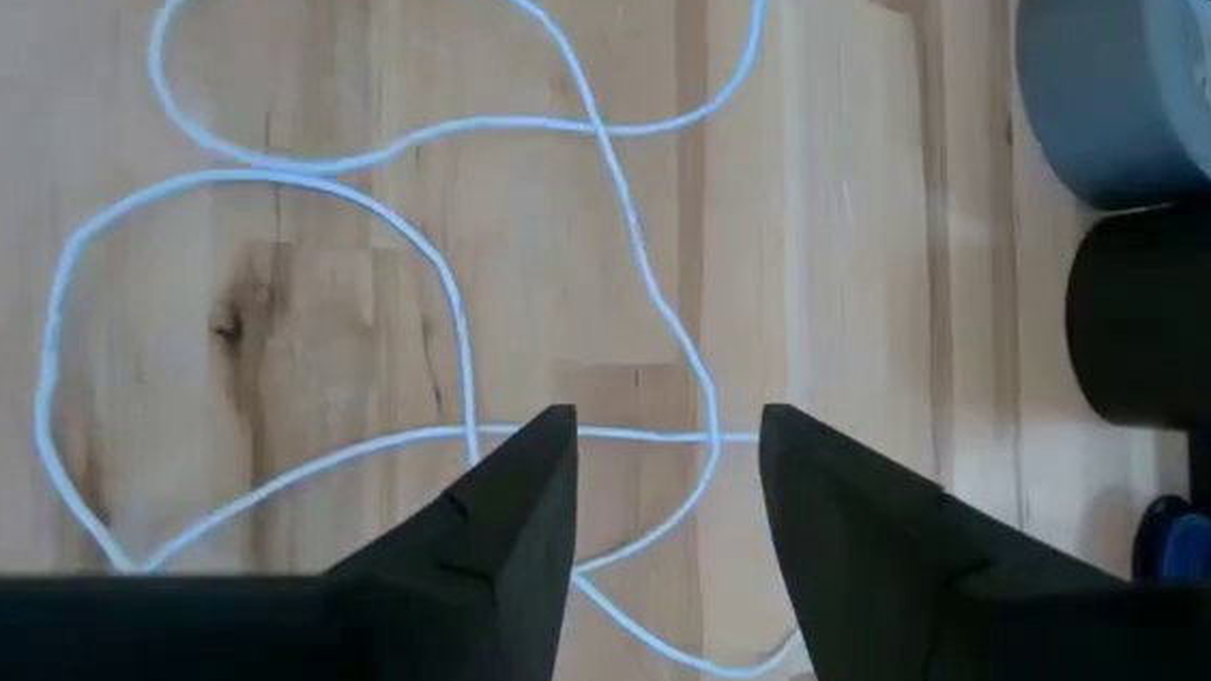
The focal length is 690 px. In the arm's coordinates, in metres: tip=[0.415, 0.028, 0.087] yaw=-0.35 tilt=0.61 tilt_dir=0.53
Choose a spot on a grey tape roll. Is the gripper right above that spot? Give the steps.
Grey tape roll: at (1158, 18)
Going straight down, the gripper lands at: (506, 417)
Offset right in the picture ≈ 0.251 m
Offset up in the picture ≈ 0.155 m
Picture right, in the arm's axes = (cos(yaw), sin(yaw)) = (cos(-0.35), sin(-0.35)) = (0.939, -0.343)
Picture up, in the arm's axes = (-sin(yaw), cos(yaw)) = (0.343, 0.939)
Move = offset right × picture right + offset up × picture up = 0.251 × (0.939, -0.343) + 0.155 × (0.343, 0.939) = (0.289, 0.059) m
Goal = tip + move = (0.415, 0.028) + (0.289, 0.059) = (0.704, 0.087) m
Distance to move = √(0.289² + 0.059²) = 0.295 m
Lined up (within 0.02 m)? 0.295 ≥ 0.02, so no
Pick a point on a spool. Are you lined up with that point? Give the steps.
Spool: at (1182, 297)
Going straight down, the gripper lands at: (506, 417)
Offset right in the picture ≈ 0.278 m
Offset up in the picture ≈ 0.046 m
Picture right, in the arm's axes = (cos(yaw), sin(yaw)) = (cos(-0.35), sin(-0.35)) = (0.939, -0.343)
Picture up, in the arm's axes = (-sin(yaw), cos(yaw)) = (0.343, 0.939)
Move = offset right × picture right + offset up × picture up = 0.278 × (0.939, -0.343) + 0.046 × (0.343, 0.939) = (0.277, -0.052) m
Goal = tip + move = (0.415, 0.028) + (0.277, -0.052) = (0.692, -0.024) m
Distance to move = √(0.277² + (-0.052)²) = 0.282 m
Lined up (within 0.02 m)? 0.282 ≥ 0.02, so no
